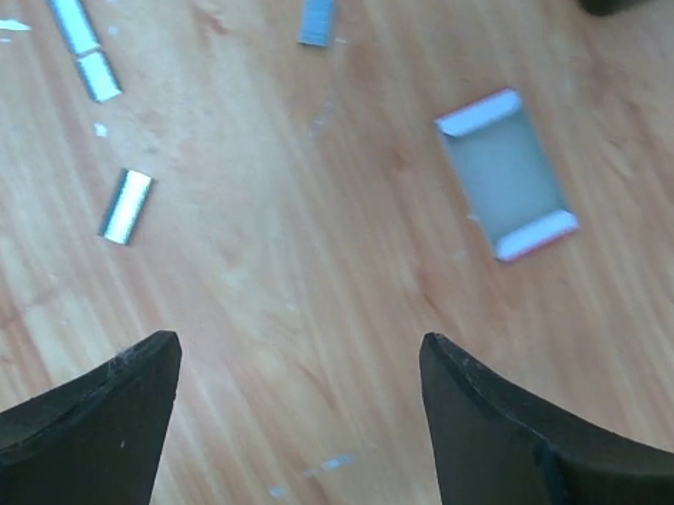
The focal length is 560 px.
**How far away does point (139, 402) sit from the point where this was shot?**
approx. 0.115m

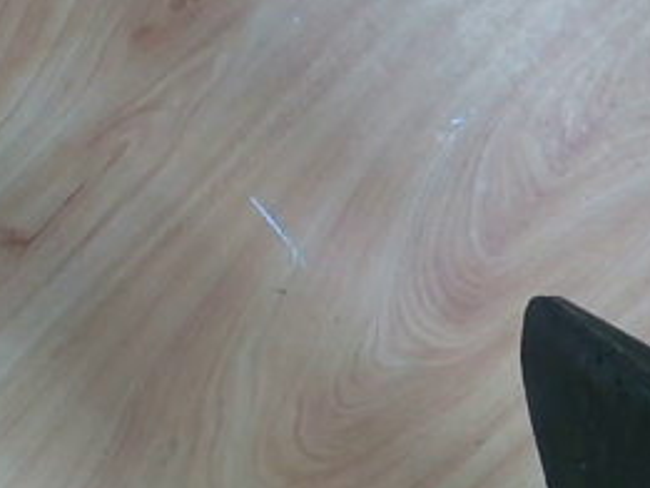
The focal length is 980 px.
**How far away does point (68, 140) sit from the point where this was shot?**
approx. 0.234m

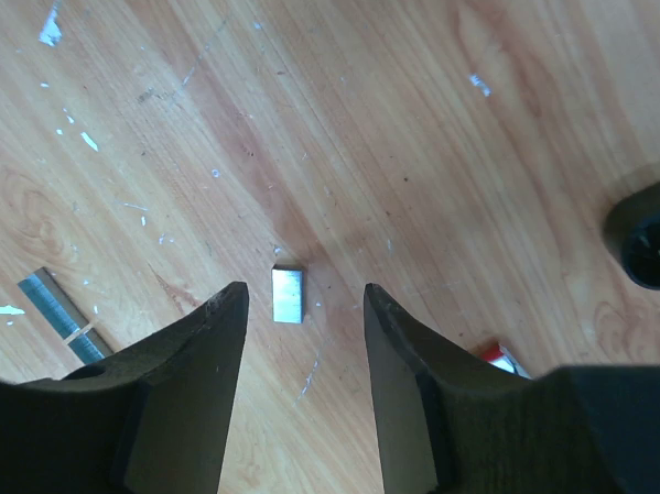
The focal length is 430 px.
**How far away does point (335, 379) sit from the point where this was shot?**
approx. 0.198m

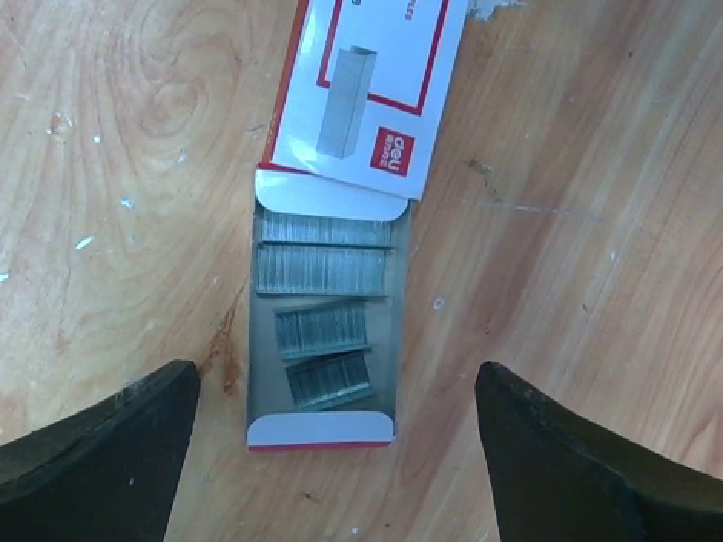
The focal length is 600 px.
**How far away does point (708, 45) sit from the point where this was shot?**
approx. 0.180m

